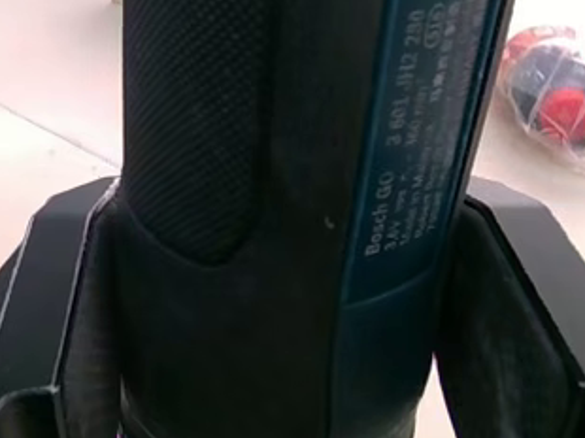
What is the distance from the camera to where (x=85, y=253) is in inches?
2.90

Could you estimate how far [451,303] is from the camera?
8.4 cm

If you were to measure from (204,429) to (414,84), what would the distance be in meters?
0.043

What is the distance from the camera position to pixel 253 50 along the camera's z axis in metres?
0.060

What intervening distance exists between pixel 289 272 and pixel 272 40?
0.069ft

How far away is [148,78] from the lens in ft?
0.219

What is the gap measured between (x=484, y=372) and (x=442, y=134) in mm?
25

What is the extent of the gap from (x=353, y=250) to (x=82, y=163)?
38.1 cm

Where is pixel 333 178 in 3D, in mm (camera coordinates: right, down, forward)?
(3, -3, 63)

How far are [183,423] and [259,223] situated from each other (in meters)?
0.028

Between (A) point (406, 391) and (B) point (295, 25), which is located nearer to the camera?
(B) point (295, 25)

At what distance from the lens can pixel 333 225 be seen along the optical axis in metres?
0.065

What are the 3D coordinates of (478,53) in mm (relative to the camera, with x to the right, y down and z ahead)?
(16, -14, 64)

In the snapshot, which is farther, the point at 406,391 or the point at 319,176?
the point at 406,391

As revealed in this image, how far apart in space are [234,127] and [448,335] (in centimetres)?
3.8

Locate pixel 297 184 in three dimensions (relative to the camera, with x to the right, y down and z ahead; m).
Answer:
(0.000, -0.003, 0.064)

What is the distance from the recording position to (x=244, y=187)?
6.5 centimetres

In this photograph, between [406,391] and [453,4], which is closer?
[453,4]

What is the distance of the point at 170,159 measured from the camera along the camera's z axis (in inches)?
2.66

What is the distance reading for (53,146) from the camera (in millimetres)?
440

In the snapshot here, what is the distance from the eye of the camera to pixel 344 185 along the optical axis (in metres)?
0.063
